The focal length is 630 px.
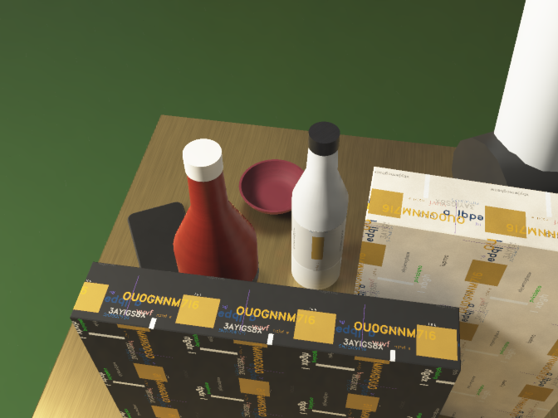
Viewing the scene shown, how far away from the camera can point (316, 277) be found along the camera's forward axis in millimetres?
735

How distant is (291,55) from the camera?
2289 mm

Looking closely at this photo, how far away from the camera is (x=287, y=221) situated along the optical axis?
822 millimetres

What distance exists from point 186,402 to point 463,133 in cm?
164.1

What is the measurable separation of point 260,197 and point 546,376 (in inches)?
16.69

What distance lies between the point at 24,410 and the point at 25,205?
638mm

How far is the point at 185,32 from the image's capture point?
2.386 meters

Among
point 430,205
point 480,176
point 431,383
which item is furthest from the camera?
point 480,176

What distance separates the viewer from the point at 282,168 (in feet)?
2.822

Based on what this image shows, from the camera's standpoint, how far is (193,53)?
230.4cm

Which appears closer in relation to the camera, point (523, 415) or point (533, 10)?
point (533, 10)

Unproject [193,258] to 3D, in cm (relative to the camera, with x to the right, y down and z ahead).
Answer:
(-7.4, 4.3, 54.4)

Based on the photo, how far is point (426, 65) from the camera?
224.5cm

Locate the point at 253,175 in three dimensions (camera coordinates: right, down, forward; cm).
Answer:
(-3.4, -4.6, 85.4)

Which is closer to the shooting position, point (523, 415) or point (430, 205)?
point (430, 205)

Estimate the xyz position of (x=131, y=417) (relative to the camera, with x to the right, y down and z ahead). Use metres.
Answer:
(-0.151, 0.214, 0.645)

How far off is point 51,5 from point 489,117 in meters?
1.740

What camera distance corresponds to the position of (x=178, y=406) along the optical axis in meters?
0.601

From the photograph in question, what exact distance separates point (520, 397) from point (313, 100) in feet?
5.374

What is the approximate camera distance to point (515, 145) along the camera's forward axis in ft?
1.887

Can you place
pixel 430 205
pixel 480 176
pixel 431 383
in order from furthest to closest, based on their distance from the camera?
pixel 480 176, pixel 431 383, pixel 430 205

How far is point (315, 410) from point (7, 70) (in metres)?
2.083
